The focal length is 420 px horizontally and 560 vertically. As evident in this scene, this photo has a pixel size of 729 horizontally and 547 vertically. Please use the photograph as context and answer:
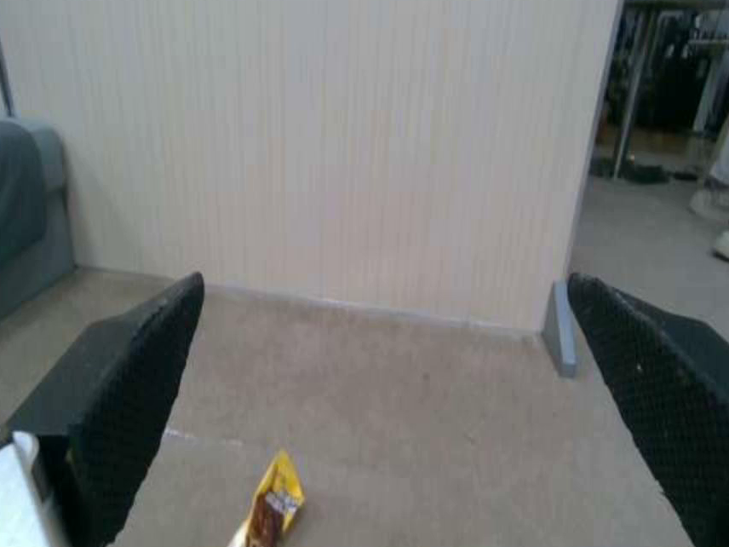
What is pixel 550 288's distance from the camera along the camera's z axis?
0.96 m

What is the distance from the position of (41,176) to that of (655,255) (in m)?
1.87

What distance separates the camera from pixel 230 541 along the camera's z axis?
1.735ft

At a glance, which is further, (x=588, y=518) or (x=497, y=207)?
(x=497, y=207)

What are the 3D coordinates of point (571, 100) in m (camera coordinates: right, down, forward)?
(0.405, -0.254, 0.826)

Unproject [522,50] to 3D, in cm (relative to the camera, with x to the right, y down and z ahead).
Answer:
(30.2, -32.0, 80.7)

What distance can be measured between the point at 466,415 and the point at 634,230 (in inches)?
52.95

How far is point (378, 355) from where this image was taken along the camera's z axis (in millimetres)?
886

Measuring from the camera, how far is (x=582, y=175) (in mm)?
879

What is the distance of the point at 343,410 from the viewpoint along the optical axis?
74.3 cm

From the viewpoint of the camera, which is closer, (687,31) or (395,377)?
(395,377)

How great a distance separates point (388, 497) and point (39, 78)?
104.0cm

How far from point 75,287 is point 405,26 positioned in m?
0.91

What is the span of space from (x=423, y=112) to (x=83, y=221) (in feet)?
2.90

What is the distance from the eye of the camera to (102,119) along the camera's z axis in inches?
37.47

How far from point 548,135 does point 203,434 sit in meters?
0.78

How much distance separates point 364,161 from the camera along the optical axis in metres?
0.92

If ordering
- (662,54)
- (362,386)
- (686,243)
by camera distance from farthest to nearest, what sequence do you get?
1. (662,54)
2. (686,243)
3. (362,386)

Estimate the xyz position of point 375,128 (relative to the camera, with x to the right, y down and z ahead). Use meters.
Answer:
(0.023, -0.231, 0.889)

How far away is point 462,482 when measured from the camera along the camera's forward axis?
63.3cm

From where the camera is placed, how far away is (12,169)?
83.9cm

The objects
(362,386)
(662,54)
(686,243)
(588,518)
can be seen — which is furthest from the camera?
(662,54)

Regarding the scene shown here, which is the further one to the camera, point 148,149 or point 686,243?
point 686,243
